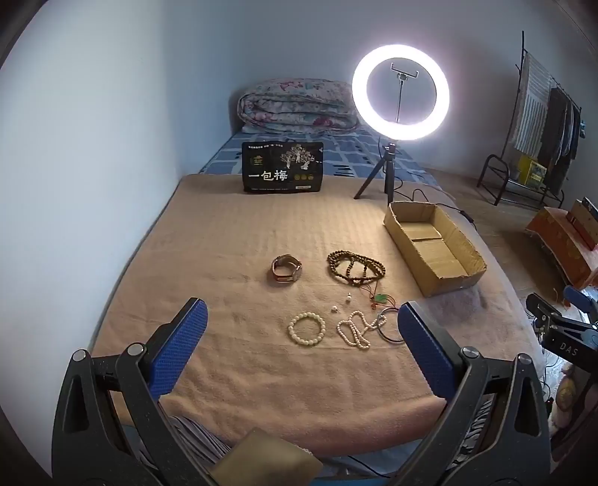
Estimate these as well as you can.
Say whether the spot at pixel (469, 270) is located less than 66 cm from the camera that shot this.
Yes
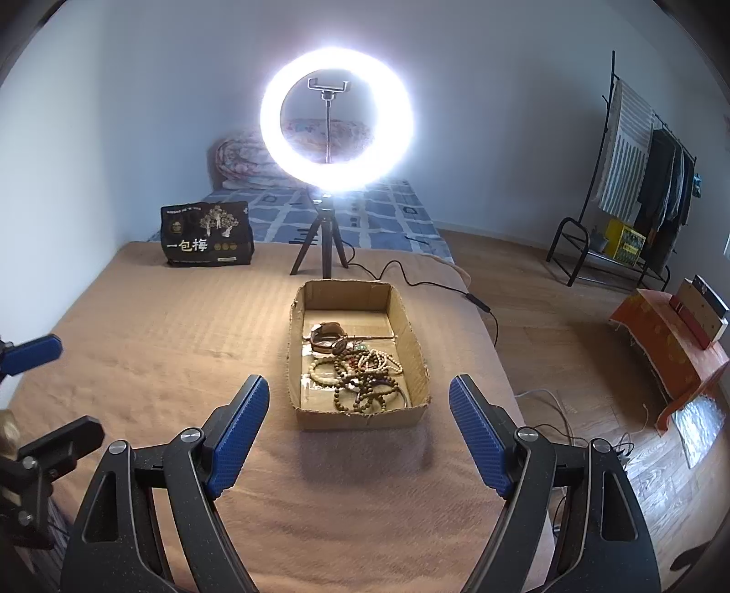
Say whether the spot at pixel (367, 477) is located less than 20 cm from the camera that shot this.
No
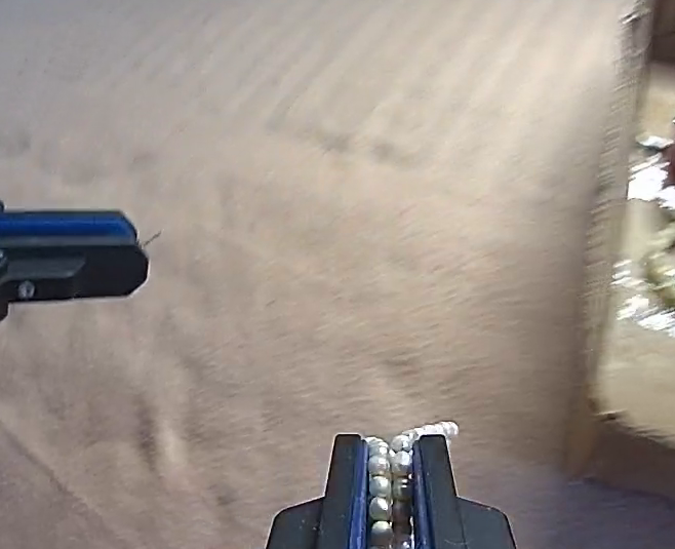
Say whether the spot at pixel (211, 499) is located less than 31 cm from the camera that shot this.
Yes
